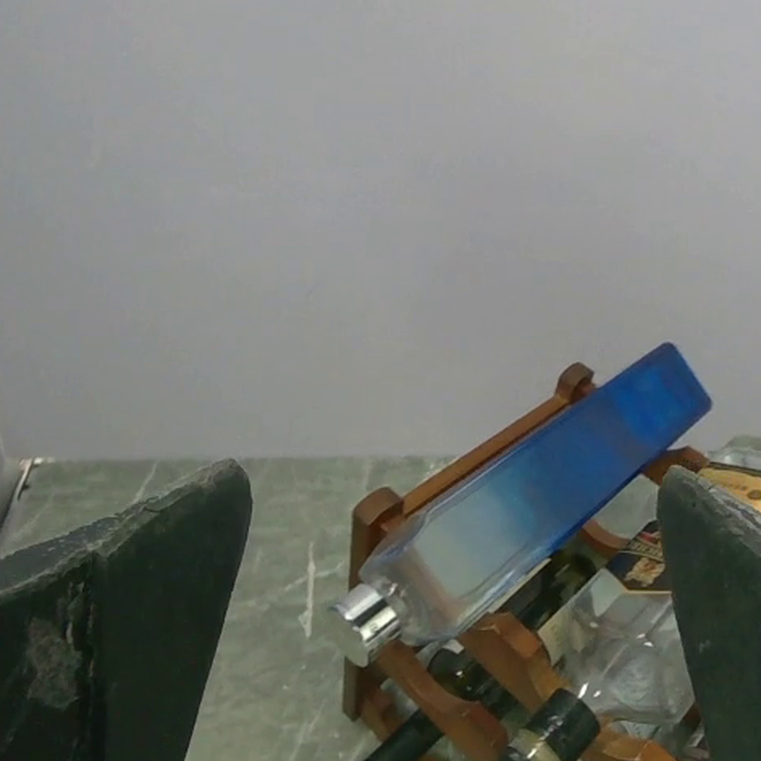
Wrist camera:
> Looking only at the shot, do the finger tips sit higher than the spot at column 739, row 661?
Yes.
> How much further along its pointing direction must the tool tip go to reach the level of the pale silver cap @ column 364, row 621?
That'd be 0.044 m.
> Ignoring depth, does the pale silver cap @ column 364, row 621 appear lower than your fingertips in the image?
Yes.
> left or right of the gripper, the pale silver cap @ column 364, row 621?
It's left for the pale silver cap @ column 364, row 621.
